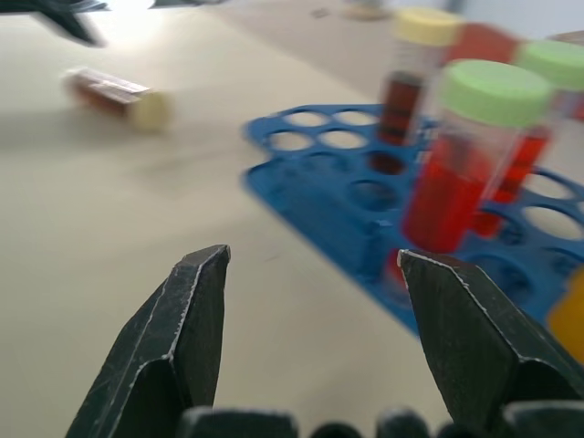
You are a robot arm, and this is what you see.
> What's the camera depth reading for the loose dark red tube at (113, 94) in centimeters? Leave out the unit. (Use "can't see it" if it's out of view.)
30.0
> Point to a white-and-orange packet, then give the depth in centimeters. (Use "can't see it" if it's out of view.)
can't see it
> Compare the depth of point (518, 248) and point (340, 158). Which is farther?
point (340, 158)
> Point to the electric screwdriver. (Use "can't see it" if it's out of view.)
can't see it
